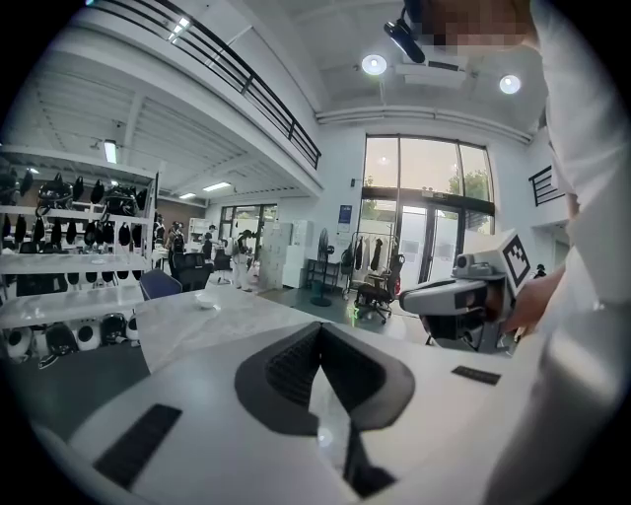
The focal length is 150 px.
Question: Which one is closer to the lens, the surface at [305, 128] or the surface at [338, 126], in this image? Reply in plain English.
Answer: In the comparison between the surface at [305, 128] and the surface at [338, 126], the closer to the camera is the surface at [305, 128].

Question: How far is the surface at [393, 245] to the surface at [305, 128]? A rough figure will do. Reply in plain English.
Answer: Measured point to point, the surface at [393, 245] and the surface at [305, 128] are 3.5 m apart.

Question: Measured from the camera, is the surface at [393, 245] farther than the surface at [323, 157]?
Answer: no

Question: From where the camera sits, does the surface at [327, 123] lie nearer than the surface at [365, 324]?
Answer: no

Question: So how far away from us is the surface at [297, 216] in this picture? A rough figure will do. Reply in plain English.
Answer: From the lens, the surface at [297, 216] is about 4.0 m away.

